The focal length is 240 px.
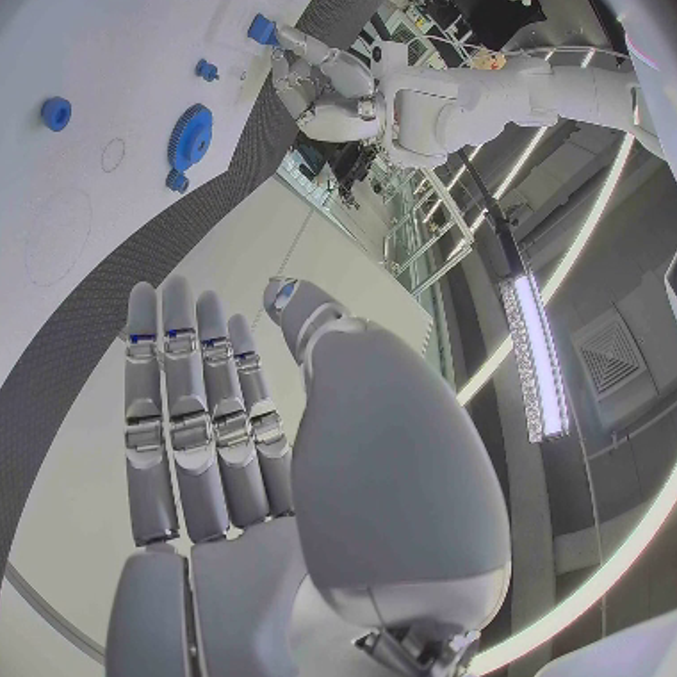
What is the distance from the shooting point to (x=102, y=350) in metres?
0.231

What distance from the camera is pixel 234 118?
0.885ft

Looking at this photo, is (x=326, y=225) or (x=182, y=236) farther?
(x=326, y=225)

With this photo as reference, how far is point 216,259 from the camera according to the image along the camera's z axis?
1049 mm

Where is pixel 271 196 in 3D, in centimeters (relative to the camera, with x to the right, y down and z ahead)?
(-34.8, -62.3, 120.7)

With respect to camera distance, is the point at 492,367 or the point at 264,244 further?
the point at 492,367

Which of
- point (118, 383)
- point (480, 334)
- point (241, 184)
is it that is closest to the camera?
point (241, 184)

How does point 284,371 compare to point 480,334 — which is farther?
point 480,334

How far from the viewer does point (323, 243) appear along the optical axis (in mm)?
1303

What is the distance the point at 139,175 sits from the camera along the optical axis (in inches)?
6.27

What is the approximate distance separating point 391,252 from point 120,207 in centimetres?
326.6

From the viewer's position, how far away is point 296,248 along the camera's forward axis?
4.223 ft

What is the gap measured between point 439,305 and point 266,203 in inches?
95.53

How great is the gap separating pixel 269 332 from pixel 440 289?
2.825 meters

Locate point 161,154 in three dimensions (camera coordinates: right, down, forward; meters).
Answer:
(-0.166, -0.151, 0.173)

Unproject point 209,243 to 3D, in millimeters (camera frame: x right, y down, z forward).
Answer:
(-602, -377, 1019)

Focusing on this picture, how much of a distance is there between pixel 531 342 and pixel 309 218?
1142 millimetres

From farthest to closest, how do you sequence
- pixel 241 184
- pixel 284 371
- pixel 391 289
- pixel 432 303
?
pixel 432 303, pixel 391 289, pixel 284 371, pixel 241 184

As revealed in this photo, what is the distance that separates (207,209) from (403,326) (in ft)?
3.959

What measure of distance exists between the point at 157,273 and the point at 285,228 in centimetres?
103.1

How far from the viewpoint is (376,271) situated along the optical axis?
52.92 inches

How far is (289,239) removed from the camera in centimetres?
129.0

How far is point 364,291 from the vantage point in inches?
52.87
